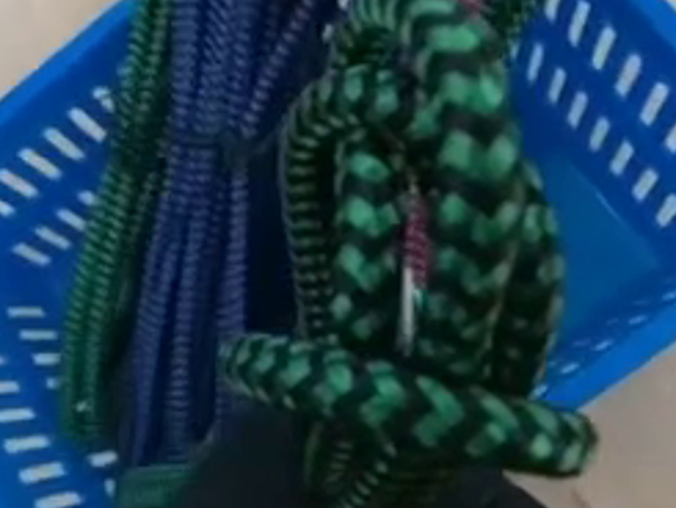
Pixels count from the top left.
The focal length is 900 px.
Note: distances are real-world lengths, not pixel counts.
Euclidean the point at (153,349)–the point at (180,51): 5 cm
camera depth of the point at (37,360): 20 cm
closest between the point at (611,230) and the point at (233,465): the point at (233,465)
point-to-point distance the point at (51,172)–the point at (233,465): 14 cm
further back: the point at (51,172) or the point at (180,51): the point at (51,172)
